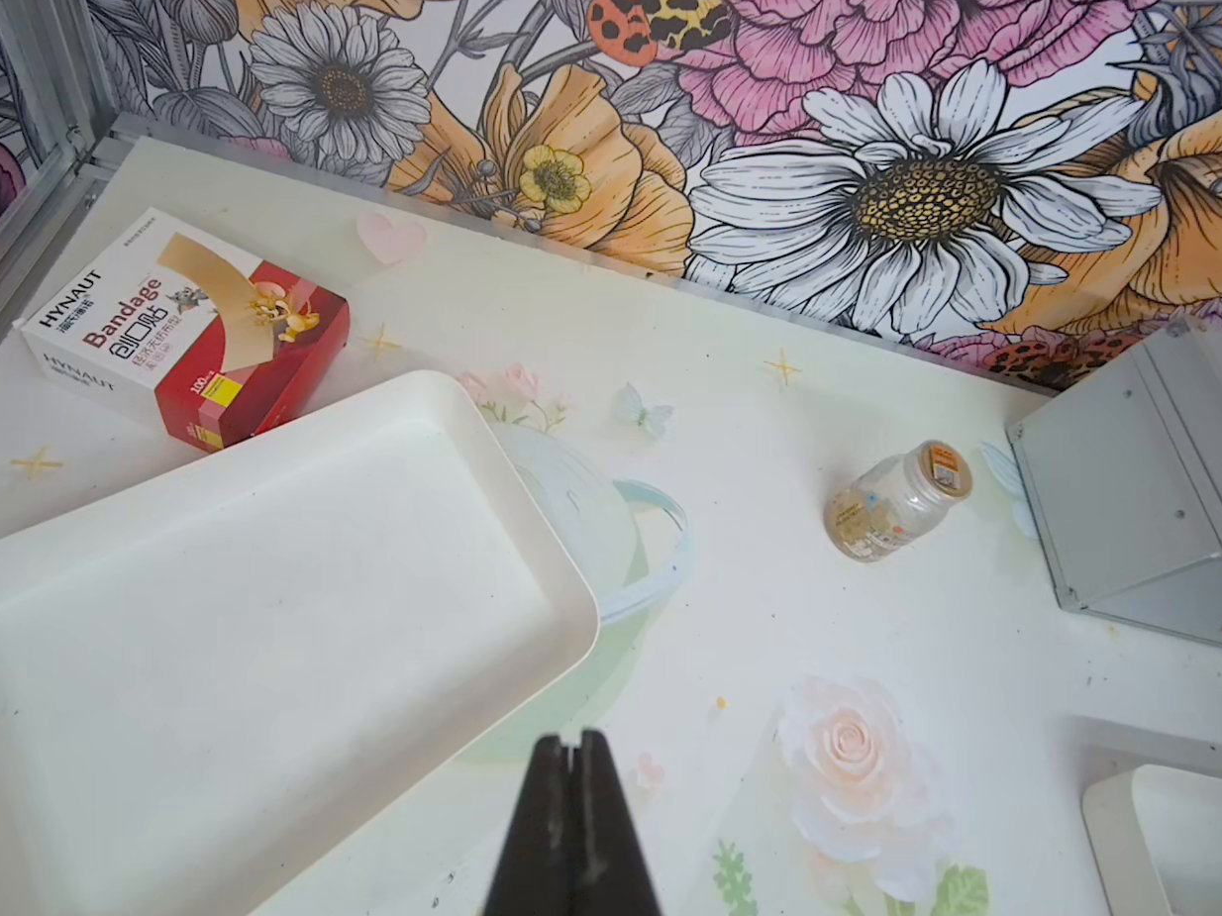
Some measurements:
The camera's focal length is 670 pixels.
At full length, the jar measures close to 10 cm.
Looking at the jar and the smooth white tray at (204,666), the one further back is the jar.
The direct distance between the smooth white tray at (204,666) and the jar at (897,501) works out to 41 cm.
